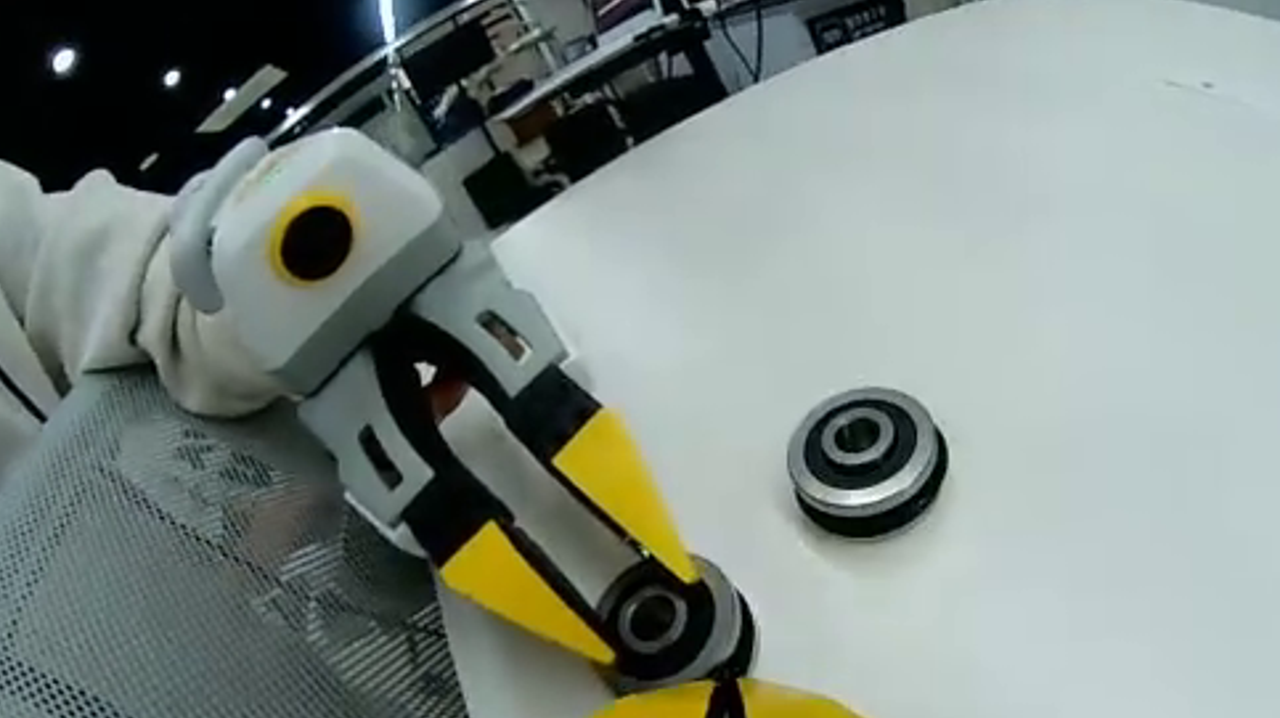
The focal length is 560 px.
| gripper opening for the small round metal wheel @ x=870, y=454 | 1.6 inches |
